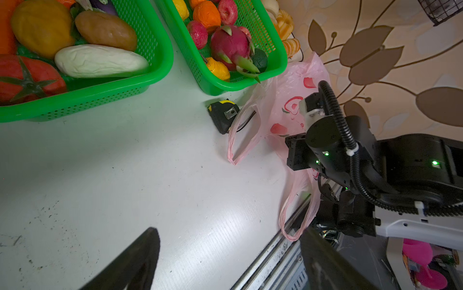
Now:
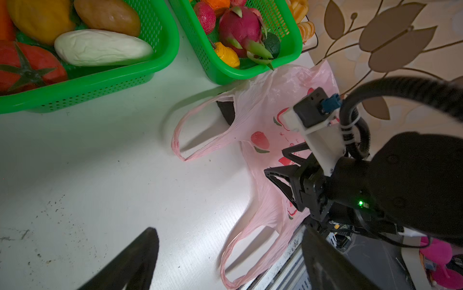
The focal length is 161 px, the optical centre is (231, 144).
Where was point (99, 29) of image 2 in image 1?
[98, 45]
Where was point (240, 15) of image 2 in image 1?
[230, 33]
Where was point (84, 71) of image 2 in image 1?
[81, 82]
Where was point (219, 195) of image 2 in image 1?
[210, 200]
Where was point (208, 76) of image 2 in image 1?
[201, 88]
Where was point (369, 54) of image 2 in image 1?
[348, 68]
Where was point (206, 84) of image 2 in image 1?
[198, 95]
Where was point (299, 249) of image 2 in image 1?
[289, 252]
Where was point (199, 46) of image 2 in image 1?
[192, 60]
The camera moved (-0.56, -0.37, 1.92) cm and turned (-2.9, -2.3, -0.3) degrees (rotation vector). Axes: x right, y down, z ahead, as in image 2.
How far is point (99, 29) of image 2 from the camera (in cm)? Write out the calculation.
Same point in image 1: (98, 45)
Lens distortion: small, but non-square pixels can throw off triangulation
Depth ≈ 25.0 cm
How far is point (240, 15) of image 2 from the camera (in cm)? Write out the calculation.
Same point in image 1: (230, 33)
Lens distortion: small, but non-square pixels can throw off triangulation
Depth ≈ 31.5 cm
